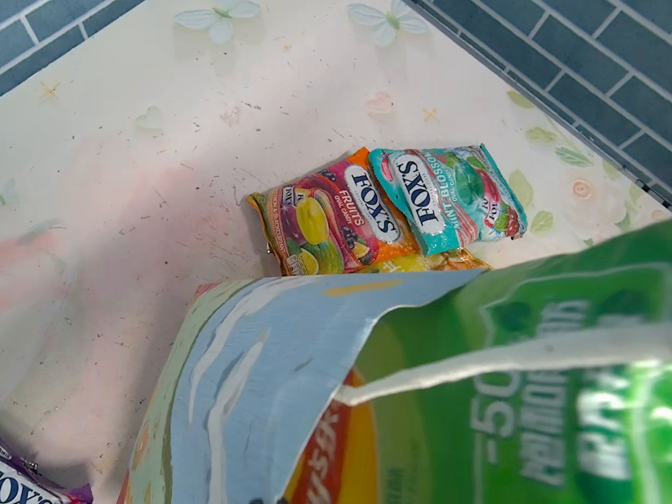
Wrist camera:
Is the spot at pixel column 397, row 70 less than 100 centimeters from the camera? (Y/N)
Y
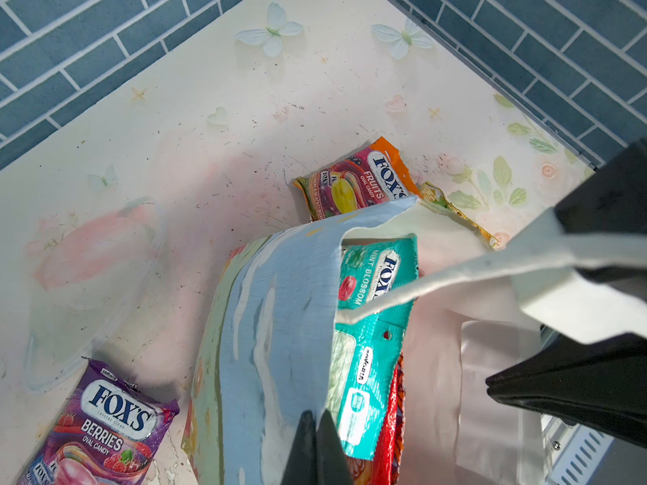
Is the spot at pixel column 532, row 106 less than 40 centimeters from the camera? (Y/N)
N
